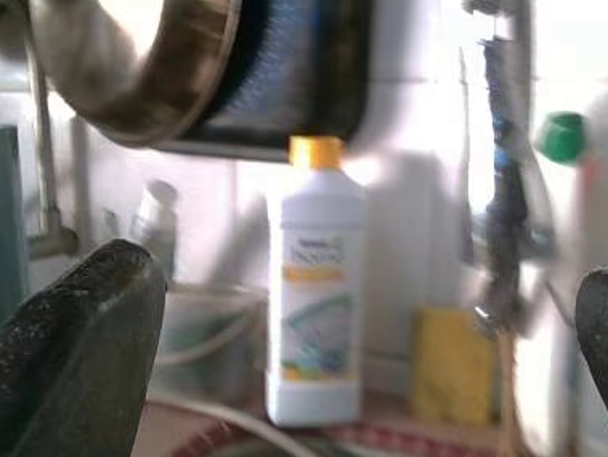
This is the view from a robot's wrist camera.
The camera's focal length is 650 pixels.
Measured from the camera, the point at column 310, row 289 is 48.6 cm away.
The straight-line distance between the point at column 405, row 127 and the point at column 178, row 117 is 19.4 cm.
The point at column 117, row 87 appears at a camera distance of 55.3 cm.
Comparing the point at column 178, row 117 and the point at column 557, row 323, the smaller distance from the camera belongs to the point at column 557, row 323.
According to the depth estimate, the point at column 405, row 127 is 53.3 cm from the camera.
